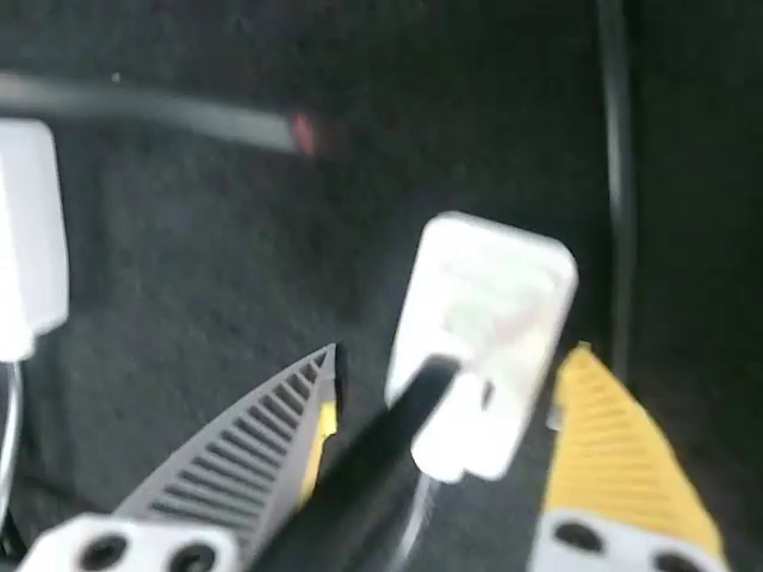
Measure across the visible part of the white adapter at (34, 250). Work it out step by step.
Physical span ≈ 6.1 cm
Edge pixels: (34, 120), (34, 347)
Span in the image = 347 − 120 = 227 px
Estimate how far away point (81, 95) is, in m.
0.131
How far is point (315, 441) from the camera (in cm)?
10.4
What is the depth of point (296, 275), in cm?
13.4
